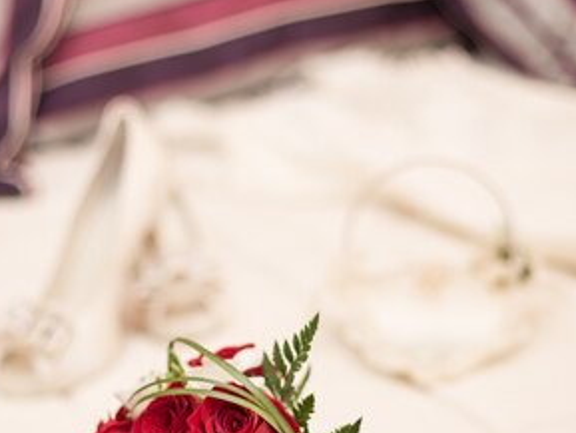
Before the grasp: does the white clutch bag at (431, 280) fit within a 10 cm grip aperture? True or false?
false

